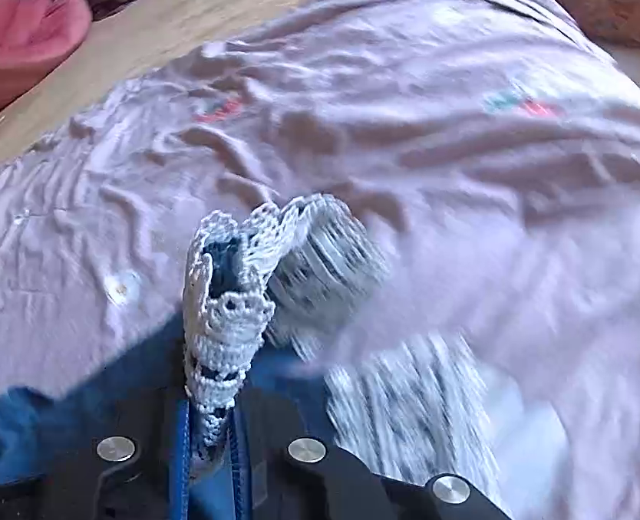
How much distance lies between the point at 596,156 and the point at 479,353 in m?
0.147

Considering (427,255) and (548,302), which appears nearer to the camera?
(548,302)

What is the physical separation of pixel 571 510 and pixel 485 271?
13.7 cm

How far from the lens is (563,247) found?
0.808 feet

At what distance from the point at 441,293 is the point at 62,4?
5.334 ft

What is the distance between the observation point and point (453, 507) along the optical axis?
0.228 feet

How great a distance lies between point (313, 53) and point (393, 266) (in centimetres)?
31.9

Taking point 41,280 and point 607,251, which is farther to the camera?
point 41,280

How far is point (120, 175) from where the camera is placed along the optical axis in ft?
1.556

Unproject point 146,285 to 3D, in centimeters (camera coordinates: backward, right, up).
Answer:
(-34.9, -13.4, -2.1)

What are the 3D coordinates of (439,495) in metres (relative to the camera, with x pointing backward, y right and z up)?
(-0.073, 0.023, -0.040)

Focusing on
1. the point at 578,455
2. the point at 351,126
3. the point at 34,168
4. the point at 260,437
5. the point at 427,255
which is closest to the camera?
the point at 260,437

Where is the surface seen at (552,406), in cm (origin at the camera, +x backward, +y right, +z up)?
(-19.4, 11.2, -6.7)

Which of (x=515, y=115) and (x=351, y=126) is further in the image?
(x=351, y=126)

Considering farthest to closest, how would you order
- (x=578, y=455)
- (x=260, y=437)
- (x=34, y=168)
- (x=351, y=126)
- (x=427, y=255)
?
(x=34, y=168) > (x=351, y=126) > (x=427, y=255) > (x=578, y=455) > (x=260, y=437)

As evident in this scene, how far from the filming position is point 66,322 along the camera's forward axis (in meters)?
0.348

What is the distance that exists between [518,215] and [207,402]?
0.239 metres

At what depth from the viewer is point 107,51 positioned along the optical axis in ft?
3.167

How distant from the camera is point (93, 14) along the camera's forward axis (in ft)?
4.412

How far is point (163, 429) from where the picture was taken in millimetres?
84

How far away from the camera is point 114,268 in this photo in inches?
14.56

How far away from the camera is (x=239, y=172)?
399 mm

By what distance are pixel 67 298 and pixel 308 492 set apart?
36.5 cm
